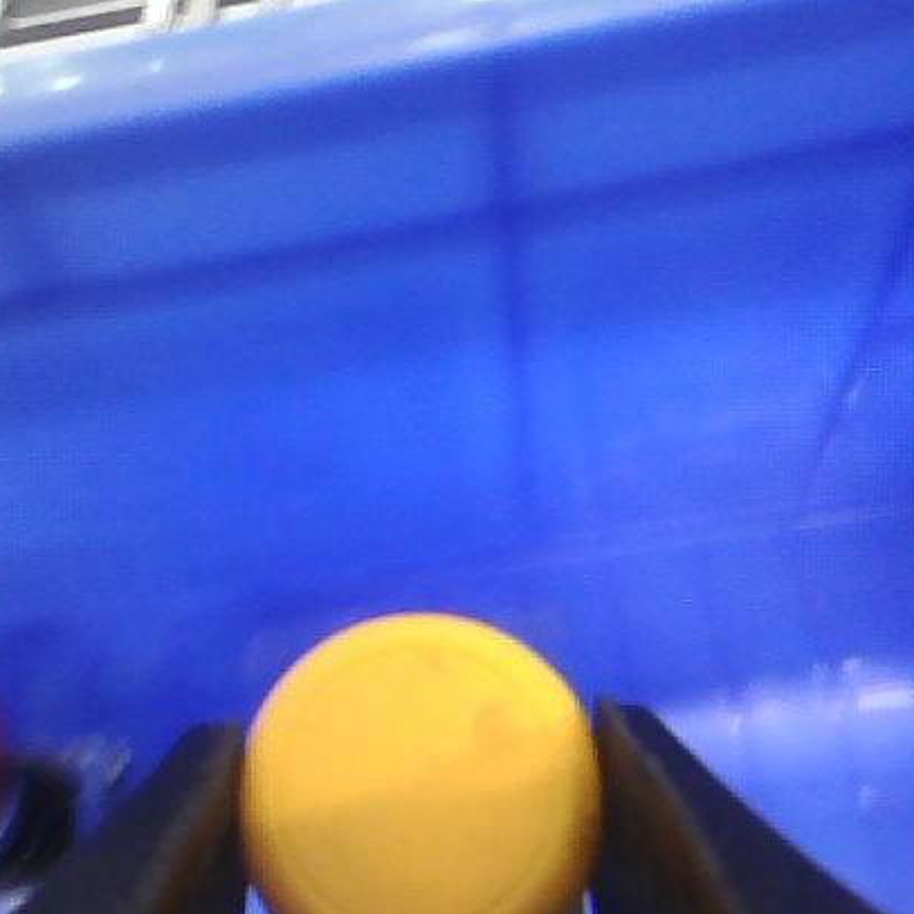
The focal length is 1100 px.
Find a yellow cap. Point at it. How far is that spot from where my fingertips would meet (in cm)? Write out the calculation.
Where the fingertips would meet: at (419, 797), depth ≈ 11.7 cm
Yellow cap: at (421, 784), depth ≈ 10.6 cm
Ahead = object depth - fingertip depth = 10.6 - 11.7 = -1.1 cm
Right of the fingertips ≈ 0.0 cm
Down from the fingertips ≈ -0.4 cm
Straight-line distance = √(ahead² + right² + down²) = √((-1.1)² + 0.0² + (-0.4)²) = 1.2 cm
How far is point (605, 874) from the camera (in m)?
0.109
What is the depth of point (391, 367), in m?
0.178
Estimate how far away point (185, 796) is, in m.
0.095
